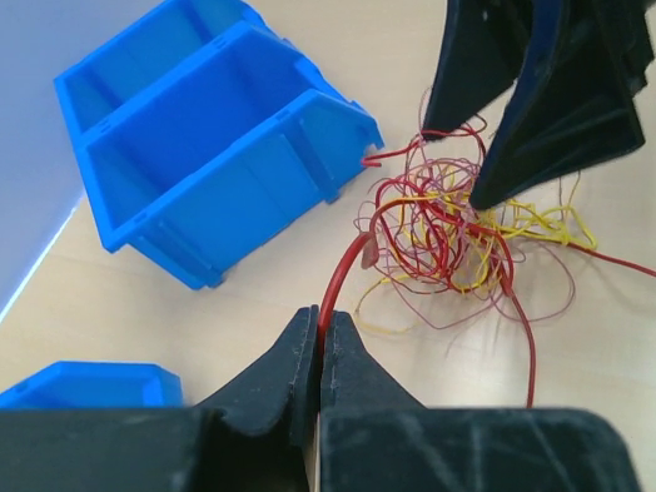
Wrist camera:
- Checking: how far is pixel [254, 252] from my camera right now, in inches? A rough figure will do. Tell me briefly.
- About 19 inches from the camera.
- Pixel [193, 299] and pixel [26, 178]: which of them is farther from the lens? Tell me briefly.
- pixel [26, 178]
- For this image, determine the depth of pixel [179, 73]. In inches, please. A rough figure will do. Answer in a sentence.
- The camera is 19 inches from pixel [179, 73].
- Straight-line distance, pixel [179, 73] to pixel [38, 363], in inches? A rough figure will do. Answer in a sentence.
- They're about 13 inches apart.
